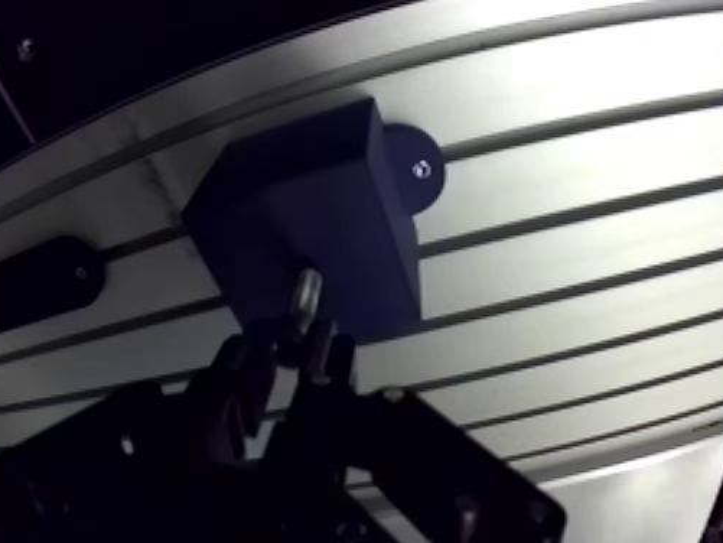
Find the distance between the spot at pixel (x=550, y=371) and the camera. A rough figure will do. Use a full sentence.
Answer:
The spot at pixel (x=550, y=371) has a depth from the camera of 337 mm.
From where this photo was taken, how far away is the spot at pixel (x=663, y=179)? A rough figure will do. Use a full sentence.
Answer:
The z-distance from the camera to the spot at pixel (x=663, y=179) is 254 mm.
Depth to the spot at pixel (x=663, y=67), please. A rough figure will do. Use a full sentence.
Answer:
The picture puts the spot at pixel (x=663, y=67) at a depth of 220 mm.
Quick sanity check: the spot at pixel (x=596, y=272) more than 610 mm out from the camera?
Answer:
No
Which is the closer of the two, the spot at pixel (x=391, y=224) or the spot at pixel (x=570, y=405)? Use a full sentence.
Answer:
In the depth comparison of the spot at pixel (x=391, y=224) and the spot at pixel (x=570, y=405), the closer one is the spot at pixel (x=391, y=224).
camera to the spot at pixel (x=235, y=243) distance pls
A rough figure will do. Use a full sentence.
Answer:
The picture puts the spot at pixel (x=235, y=243) at a depth of 206 mm.
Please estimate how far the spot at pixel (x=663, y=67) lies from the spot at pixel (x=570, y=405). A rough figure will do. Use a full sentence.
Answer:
The spot at pixel (x=663, y=67) and the spot at pixel (x=570, y=405) are 236 mm apart.
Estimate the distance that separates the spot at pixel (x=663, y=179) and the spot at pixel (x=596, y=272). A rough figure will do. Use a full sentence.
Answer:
The actual distance between the spot at pixel (x=663, y=179) and the spot at pixel (x=596, y=272) is close to 65 mm.
